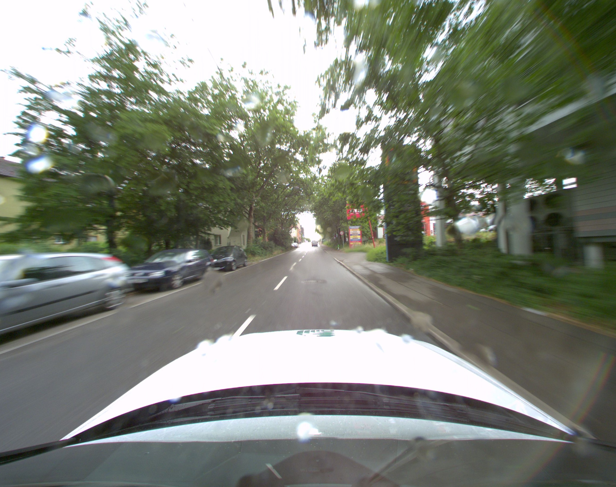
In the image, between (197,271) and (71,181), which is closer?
(197,271)

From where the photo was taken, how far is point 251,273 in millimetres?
11964

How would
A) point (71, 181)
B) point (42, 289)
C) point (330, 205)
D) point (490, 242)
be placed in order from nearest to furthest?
point (42, 289), point (71, 181), point (490, 242), point (330, 205)

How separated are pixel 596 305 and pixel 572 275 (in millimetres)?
1063

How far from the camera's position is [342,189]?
1198 centimetres

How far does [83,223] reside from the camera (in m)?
14.2

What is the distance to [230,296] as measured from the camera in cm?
689

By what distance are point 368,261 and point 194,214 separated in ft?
48.0

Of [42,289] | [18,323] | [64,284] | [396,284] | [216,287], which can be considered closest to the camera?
[18,323]

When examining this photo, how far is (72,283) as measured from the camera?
15.7ft

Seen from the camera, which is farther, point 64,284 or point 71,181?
point 71,181

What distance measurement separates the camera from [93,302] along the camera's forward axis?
5.31 meters

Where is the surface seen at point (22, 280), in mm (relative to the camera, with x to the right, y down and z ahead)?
(-5021, 661, 3990)

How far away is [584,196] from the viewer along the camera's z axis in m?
11.1

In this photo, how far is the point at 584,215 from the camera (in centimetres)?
1108

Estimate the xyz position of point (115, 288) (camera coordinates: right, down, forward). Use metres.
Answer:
(-5.00, 1.16, 5.85)

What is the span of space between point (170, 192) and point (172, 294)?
1376cm

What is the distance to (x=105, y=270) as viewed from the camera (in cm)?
564

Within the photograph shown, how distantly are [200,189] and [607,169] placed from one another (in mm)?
21471

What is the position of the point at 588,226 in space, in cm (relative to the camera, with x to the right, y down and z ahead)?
(1314, -72, 1097)

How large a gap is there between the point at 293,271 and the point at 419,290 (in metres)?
7.28

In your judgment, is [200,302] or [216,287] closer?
[200,302]

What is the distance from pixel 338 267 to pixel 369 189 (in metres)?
5.18
